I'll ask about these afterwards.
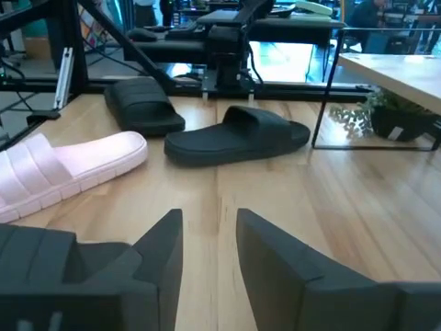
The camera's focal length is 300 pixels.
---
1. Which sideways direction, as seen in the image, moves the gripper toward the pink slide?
left
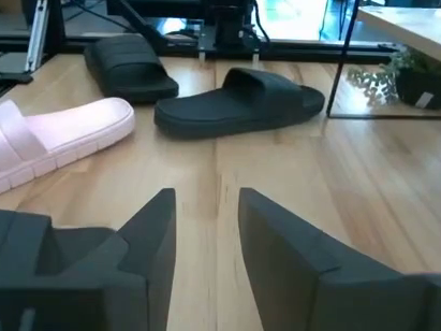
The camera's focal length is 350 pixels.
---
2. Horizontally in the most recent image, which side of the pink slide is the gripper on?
right
